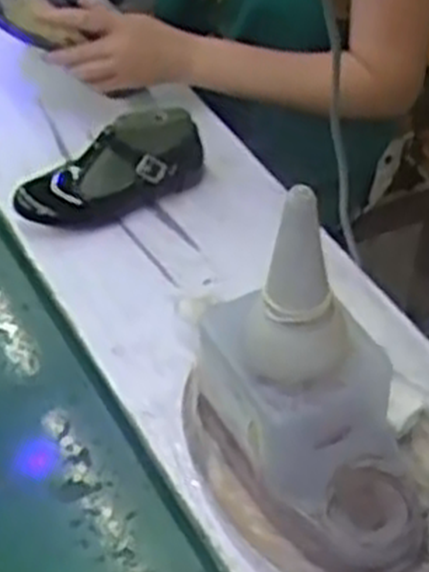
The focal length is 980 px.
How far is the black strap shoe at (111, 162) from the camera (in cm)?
94.0
